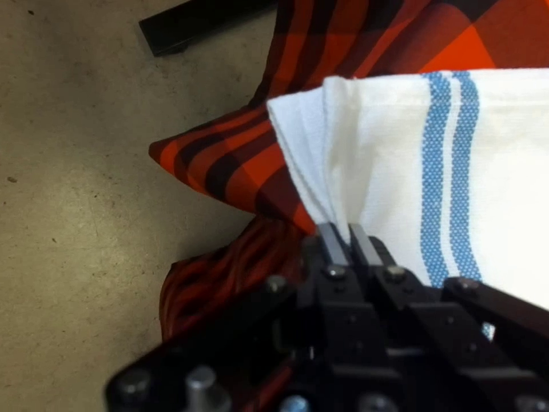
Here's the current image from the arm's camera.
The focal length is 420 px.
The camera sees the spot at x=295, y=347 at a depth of 125 millimeters.
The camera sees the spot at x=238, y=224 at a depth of 921 millimeters.
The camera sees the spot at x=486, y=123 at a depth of 183 millimeters.
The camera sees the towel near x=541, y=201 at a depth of 195 millimeters.
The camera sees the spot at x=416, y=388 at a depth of 87 millimeters.
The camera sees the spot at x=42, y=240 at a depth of 835 millimeters.
